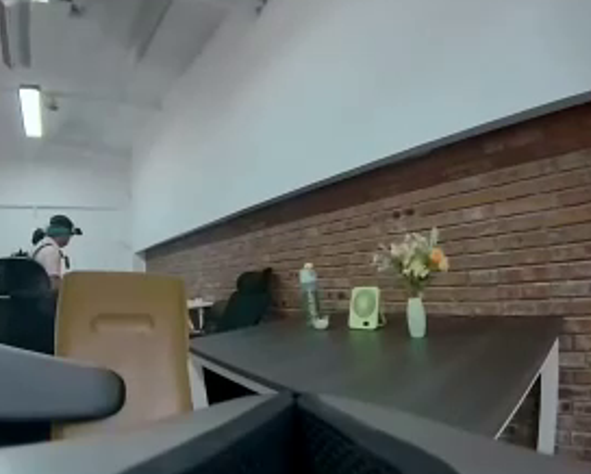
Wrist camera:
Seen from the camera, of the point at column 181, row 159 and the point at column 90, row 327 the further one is the point at column 181, row 159.
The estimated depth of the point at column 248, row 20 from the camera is 216 cm.
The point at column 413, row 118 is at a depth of 119 cm.
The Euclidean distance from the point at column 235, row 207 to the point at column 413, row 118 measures 142 cm.
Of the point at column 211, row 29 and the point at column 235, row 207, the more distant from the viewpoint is the point at column 211, row 29.
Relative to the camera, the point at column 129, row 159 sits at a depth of 488 cm.
